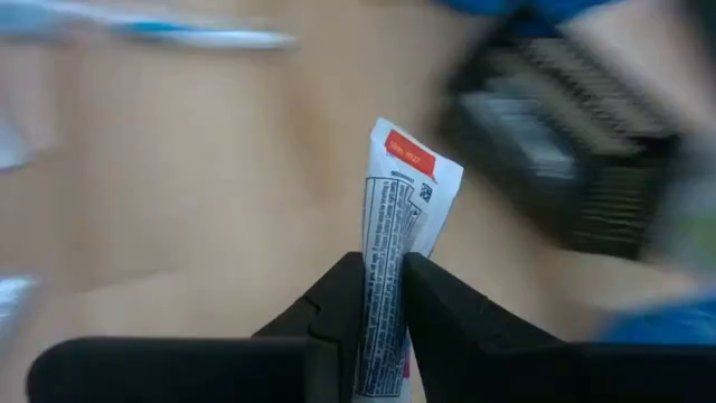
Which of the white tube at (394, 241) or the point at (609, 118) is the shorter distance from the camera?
The white tube at (394, 241) is closer.
